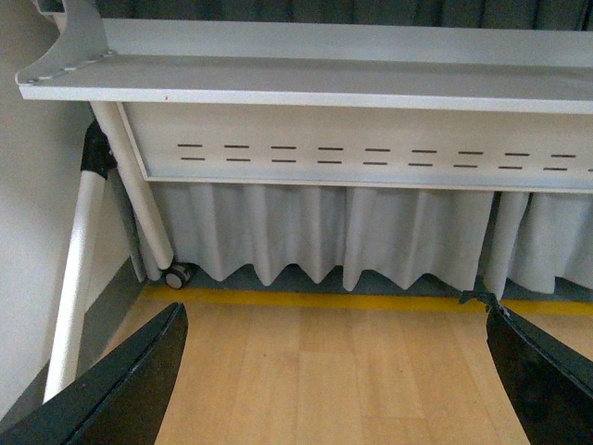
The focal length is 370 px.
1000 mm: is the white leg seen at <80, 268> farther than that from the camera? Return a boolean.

False

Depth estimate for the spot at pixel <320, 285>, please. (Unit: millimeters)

Around 933 mm.

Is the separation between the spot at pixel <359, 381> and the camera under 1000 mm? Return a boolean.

True

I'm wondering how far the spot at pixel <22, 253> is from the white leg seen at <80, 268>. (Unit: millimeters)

Around 99 mm.

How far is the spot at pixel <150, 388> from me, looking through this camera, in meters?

Around 0.081 m.

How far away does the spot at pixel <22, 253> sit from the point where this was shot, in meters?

Around 0.585 m.

